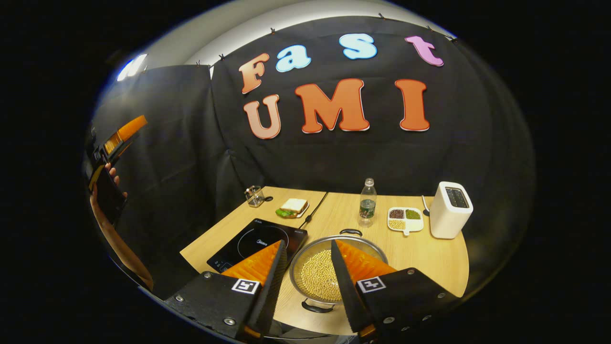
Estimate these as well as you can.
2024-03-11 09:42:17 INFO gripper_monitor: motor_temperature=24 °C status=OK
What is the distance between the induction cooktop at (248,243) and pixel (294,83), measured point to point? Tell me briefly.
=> The distance is about 32.5 inches.
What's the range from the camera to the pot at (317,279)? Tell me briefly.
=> It's about 13.4 inches away.
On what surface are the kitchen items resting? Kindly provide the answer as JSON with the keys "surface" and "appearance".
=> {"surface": "table", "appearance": "light wood-coloured"}
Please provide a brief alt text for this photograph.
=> Gripper facing a kitchen-style table setup
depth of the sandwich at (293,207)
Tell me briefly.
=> Somewhere near 27.8 inches.
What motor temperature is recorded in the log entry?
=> The recorded motor temperature is 24 °C.
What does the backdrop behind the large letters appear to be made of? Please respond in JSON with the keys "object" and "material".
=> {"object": "backdrop", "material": "black fabric"}
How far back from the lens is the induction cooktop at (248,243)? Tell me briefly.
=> 19.3 inches, roughly.
